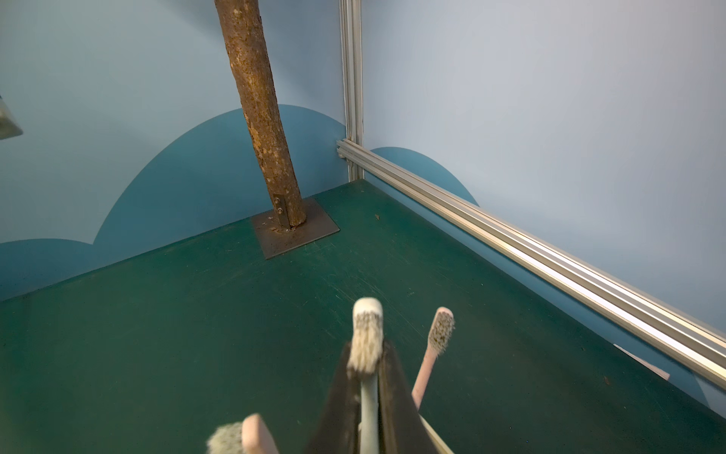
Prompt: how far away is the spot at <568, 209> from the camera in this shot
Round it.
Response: 0.33 m

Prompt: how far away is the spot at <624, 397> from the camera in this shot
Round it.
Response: 0.27 m

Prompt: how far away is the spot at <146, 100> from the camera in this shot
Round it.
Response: 0.43 m

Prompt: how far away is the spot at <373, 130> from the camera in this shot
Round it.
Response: 0.63 m

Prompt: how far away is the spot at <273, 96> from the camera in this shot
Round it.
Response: 0.39 m

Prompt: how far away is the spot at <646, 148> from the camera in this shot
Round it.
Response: 0.26 m

